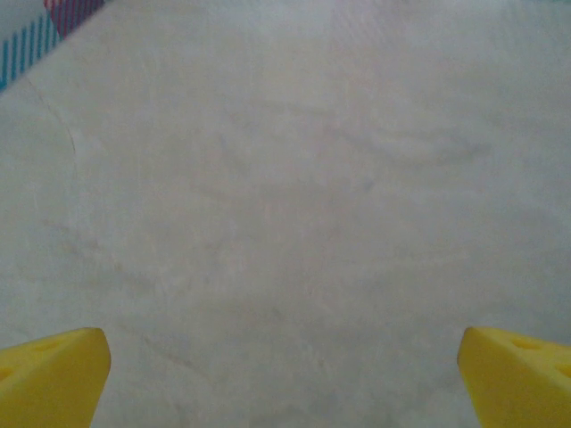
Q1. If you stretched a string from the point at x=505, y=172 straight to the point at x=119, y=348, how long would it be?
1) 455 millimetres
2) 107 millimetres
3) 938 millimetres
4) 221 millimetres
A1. 4

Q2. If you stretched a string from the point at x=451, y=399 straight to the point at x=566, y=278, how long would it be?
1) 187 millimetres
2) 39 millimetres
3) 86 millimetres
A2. 3

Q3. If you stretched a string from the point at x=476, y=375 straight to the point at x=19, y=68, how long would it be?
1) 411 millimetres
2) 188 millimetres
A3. 1

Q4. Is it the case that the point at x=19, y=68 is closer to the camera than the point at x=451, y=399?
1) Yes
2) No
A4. 2

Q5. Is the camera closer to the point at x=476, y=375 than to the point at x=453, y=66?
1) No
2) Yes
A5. 2

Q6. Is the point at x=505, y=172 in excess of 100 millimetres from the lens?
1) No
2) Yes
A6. 2

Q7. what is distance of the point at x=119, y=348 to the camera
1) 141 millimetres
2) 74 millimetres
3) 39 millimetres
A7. 1

